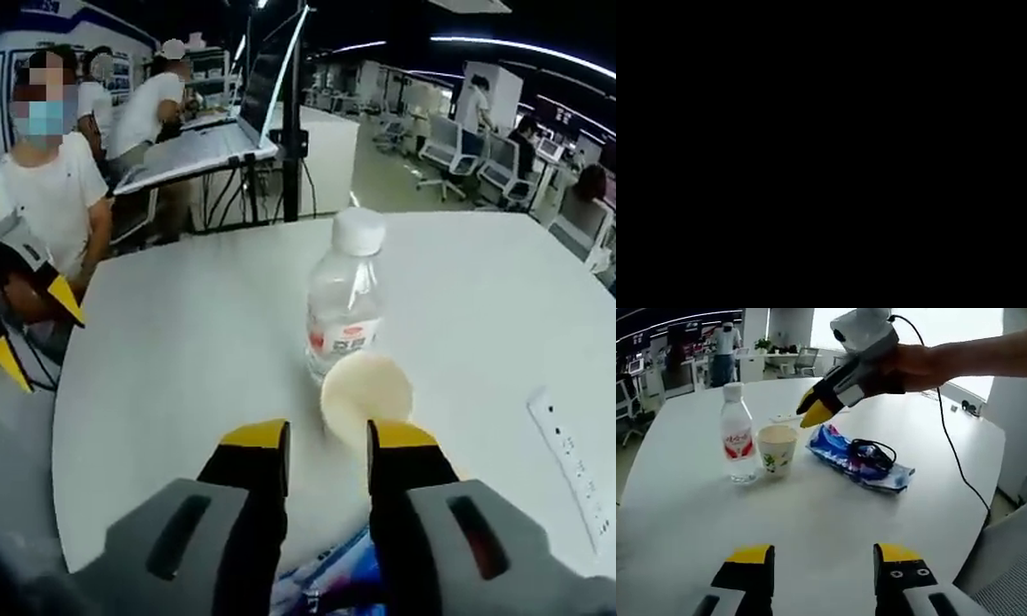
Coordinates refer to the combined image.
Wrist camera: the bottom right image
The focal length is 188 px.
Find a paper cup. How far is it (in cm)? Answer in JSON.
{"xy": [777, 448], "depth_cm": 29.9}
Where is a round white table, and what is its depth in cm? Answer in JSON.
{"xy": [802, 519], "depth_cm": 27.3}
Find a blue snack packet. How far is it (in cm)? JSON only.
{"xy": [834, 449], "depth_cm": 39.0}
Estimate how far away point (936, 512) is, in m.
0.305
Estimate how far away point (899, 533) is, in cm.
26.4
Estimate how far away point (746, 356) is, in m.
2.500
